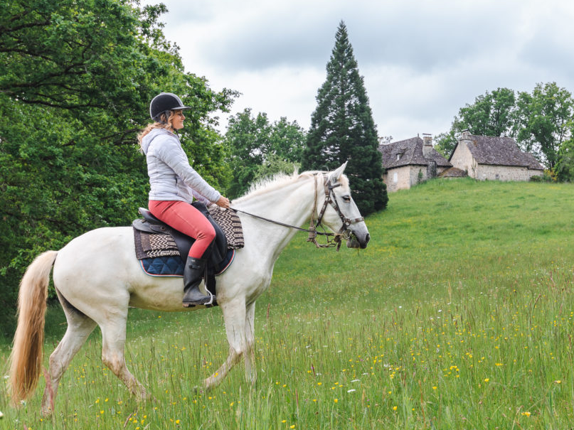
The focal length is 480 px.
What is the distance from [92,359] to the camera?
6.38 metres

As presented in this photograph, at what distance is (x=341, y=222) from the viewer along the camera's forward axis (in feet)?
19.1

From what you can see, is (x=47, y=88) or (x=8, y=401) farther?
(x=47, y=88)

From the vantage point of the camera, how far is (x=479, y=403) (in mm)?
3300

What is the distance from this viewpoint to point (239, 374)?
15.7ft

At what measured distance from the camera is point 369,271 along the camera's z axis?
21.4m

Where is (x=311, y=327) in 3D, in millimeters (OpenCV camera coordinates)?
(385, 1793, 7617)

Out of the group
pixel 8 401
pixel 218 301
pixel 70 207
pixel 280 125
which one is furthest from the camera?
pixel 280 125

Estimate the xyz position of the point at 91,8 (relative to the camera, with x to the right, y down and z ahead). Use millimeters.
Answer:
(-4825, -5085, 11813)

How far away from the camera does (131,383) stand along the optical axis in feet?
14.6

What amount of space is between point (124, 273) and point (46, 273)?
0.84m

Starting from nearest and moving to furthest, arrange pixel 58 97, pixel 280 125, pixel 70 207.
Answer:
pixel 70 207 < pixel 58 97 < pixel 280 125

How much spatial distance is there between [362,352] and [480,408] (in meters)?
2.08

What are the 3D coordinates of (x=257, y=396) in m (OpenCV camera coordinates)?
(-0.23, 1.39, 3.63)

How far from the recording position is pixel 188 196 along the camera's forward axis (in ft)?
17.0

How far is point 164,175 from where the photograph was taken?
16.5 ft

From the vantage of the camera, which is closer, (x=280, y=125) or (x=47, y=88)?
(x=47, y=88)

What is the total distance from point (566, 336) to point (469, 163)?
6712 centimetres

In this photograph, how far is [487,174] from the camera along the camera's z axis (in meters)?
65.8

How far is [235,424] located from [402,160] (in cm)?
6261

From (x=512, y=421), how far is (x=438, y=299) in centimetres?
713

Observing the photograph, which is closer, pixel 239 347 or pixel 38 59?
pixel 239 347

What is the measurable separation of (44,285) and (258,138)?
57944 mm
